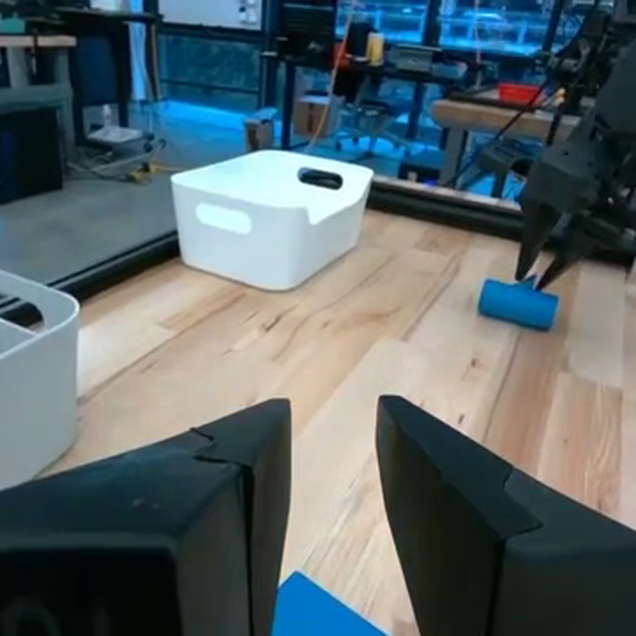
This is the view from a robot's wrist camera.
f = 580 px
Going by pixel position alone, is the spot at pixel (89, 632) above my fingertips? Nope.
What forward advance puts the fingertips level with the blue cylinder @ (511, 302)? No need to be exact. 37 centimetres.
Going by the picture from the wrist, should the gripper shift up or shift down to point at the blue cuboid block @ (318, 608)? Down.
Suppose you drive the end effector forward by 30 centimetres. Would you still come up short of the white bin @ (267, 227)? Yep.
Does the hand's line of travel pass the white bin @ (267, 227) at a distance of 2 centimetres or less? Nope.
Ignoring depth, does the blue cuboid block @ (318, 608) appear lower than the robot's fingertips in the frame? Yep.
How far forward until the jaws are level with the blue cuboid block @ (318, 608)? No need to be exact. 6 centimetres.
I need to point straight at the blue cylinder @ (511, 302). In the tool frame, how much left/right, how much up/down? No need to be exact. 19 centimetres to the right / 9 centimetres down.
